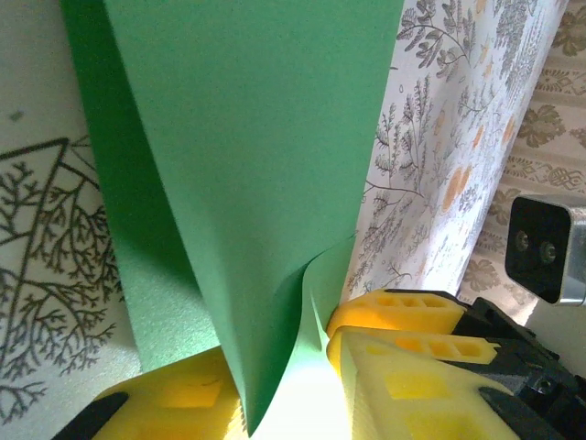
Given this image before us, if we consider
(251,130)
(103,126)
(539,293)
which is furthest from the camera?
(539,293)

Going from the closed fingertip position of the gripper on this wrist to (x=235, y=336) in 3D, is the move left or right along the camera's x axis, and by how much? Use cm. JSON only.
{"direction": "left", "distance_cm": 1.8}

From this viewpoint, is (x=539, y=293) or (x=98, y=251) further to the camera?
(x=539, y=293)

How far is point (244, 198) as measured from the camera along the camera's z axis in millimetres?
85

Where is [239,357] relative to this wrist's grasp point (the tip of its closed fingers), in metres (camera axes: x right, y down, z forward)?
(-0.014, -0.005, -0.017)

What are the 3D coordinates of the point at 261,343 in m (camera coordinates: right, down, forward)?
(-0.011, 0.038, 0.111)

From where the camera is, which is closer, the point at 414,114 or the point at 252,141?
the point at 252,141

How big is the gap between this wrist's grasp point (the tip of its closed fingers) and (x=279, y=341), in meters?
0.03

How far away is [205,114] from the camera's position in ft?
0.22

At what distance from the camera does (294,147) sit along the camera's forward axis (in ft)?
0.31

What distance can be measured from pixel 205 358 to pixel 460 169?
10.61 inches

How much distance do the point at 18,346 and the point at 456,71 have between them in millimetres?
212

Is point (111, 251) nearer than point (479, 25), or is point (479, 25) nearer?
point (111, 251)

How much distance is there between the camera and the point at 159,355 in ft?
0.27

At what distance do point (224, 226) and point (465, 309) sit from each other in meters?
0.14

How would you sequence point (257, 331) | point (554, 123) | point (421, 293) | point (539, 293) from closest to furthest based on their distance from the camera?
point (257, 331) < point (539, 293) < point (421, 293) < point (554, 123)

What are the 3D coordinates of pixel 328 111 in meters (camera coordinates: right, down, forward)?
(0.009, -0.031, 0.101)

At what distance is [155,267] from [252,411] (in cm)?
3.8

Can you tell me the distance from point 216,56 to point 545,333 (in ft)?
0.62

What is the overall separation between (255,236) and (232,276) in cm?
1.2

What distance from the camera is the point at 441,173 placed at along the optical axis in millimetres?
242

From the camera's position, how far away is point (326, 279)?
0.469 feet

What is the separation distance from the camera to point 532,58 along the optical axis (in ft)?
1.30

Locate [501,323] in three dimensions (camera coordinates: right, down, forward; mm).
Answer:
(97, 48, 167)

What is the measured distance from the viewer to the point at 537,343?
153 millimetres

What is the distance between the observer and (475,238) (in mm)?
579

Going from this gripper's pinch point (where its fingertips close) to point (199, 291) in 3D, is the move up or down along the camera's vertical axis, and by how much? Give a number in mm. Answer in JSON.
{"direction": "up", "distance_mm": 18}
